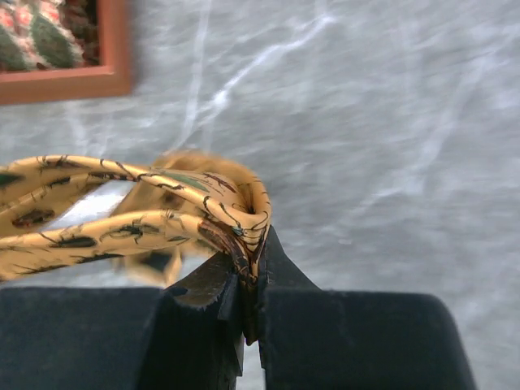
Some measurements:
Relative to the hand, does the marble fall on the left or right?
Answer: right
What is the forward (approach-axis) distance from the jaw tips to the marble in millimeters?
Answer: ~195 mm
